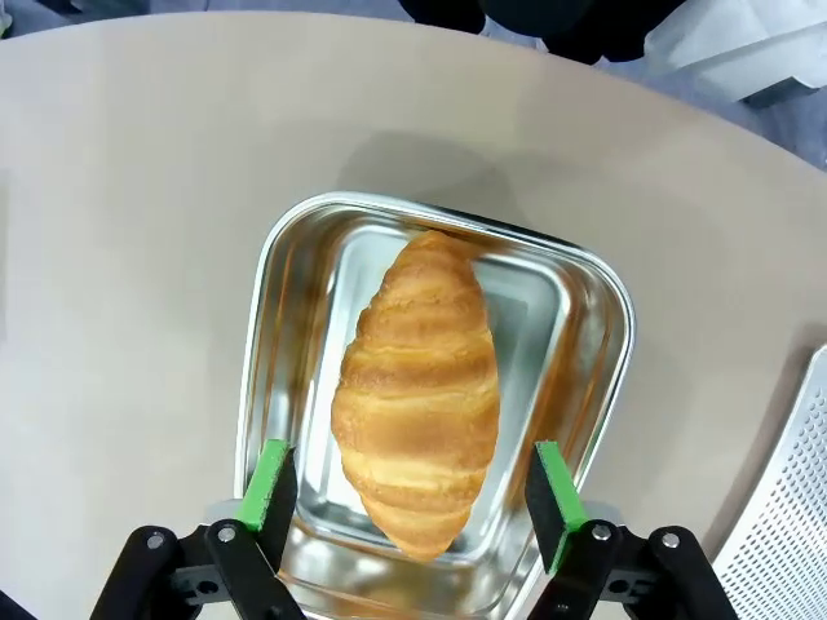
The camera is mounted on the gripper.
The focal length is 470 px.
Planning a pinch grasp: is the golden croissant narrower than the 4.2 cm finger gap? Write 1 for yes and 0 for no.

0

What depth would a depth sensor at the camera report for the golden croissant? (in cm)

16.6

What distance is the shared croissant tin from the camera at? (in cm)

17.1

